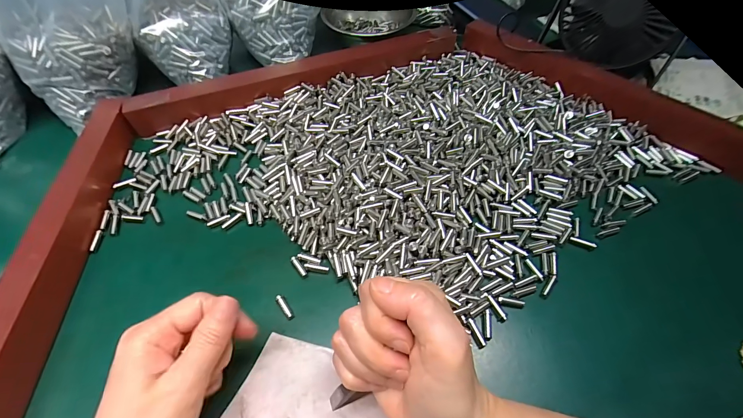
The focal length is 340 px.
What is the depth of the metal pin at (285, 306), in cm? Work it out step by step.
Opposite edges: (277, 294), (291, 319)
True size ≈ 2.3 cm
Size in the image = sqrt((291 - 277)^2 + (319 - 294)^2) = 29 px
Depth = focal length * true size / size in the image = 340 * 2.3 / 29 = 27.0 cm
